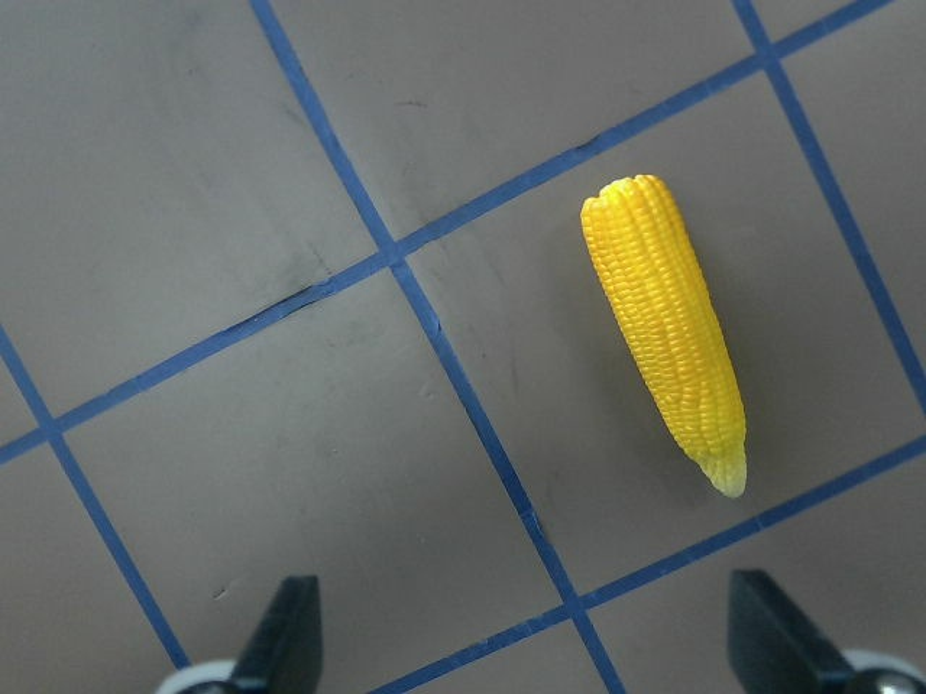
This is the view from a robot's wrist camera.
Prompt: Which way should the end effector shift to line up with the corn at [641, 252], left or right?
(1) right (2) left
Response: 1

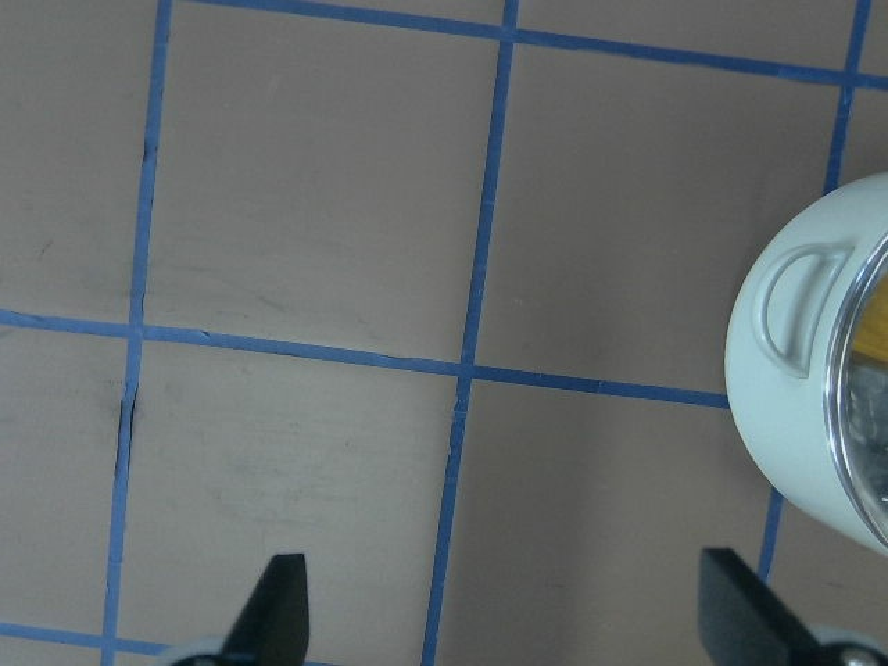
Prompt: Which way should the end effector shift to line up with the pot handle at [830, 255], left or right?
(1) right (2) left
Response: 1

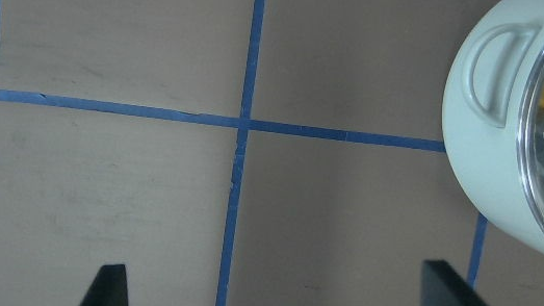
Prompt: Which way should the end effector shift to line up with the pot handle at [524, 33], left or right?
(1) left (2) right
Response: 2

